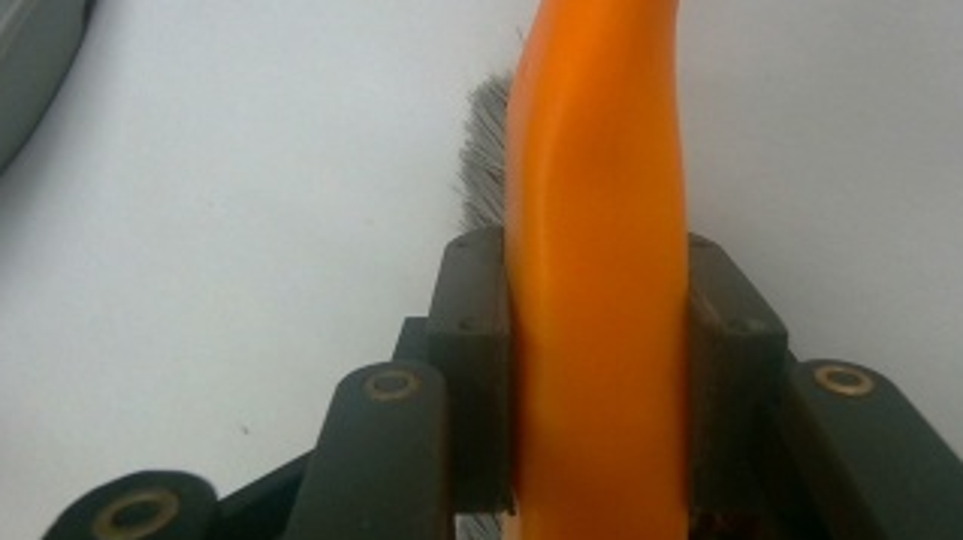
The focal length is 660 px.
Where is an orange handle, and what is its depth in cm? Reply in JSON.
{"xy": [596, 230], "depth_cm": 8.3}
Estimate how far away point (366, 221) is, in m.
0.159
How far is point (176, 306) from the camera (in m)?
0.181
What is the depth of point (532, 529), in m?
0.083
